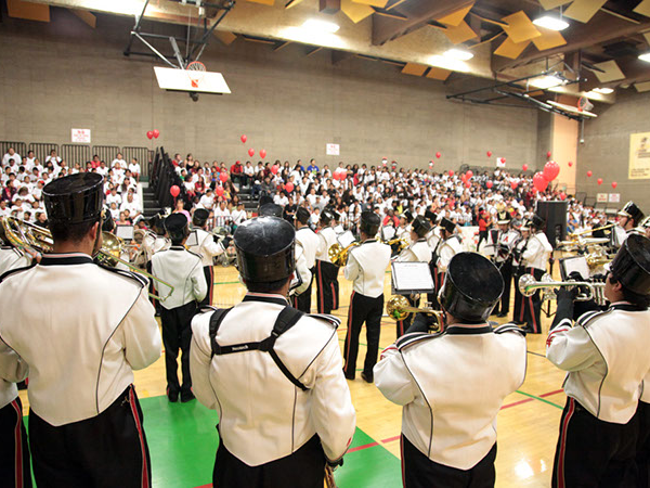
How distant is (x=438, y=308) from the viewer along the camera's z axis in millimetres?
7292

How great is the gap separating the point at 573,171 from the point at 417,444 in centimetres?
3376

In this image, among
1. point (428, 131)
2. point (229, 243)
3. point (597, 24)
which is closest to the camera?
point (229, 243)

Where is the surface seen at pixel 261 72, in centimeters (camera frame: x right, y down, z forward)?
(-288, -783, 2083)

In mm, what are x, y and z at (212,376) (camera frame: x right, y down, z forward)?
(-460, 545, 1882)

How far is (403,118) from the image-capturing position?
24869mm

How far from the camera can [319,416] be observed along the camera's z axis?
6.06ft

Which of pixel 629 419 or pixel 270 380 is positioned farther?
pixel 629 419

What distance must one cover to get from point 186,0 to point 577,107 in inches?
956

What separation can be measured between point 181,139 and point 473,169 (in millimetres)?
17153

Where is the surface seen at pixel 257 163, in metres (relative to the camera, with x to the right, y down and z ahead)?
(-3.08, -3.69, 20.86)

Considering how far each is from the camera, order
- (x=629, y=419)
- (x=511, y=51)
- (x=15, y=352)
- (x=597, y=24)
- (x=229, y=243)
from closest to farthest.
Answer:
1. (x=15, y=352)
2. (x=629, y=419)
3. (x=229, y=243)
4. (x=597, y=24)
5. (x=511, y=51)

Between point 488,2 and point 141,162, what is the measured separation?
1470cm

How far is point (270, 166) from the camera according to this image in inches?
814

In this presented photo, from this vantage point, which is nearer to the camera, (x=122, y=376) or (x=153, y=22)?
(x=122, y=376)

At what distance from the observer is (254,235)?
6.12 feet

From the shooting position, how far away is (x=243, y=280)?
193 cm

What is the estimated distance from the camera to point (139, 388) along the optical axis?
5.09 meters

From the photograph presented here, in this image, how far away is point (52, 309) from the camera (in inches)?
75.2

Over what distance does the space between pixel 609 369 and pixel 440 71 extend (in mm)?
23625

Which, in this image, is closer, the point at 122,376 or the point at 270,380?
the point at 270,380

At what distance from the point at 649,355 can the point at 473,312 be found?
125 cm

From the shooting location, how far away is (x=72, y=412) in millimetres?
2007
